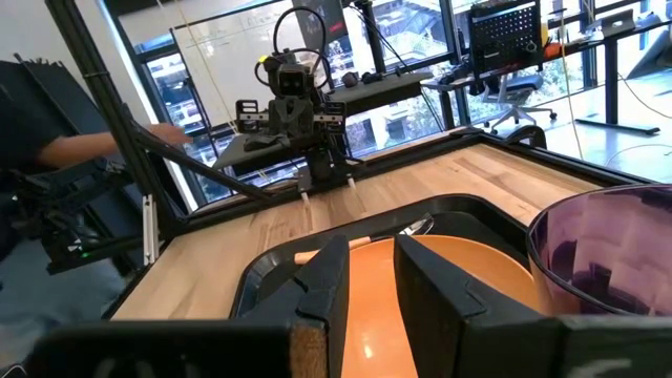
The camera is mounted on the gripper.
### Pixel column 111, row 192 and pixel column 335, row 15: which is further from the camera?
Pixel column 335, row 15.

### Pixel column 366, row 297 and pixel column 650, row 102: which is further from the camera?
Pixel column 650, row 102.

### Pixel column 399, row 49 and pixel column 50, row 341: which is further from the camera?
Pixel column 399, row 49.

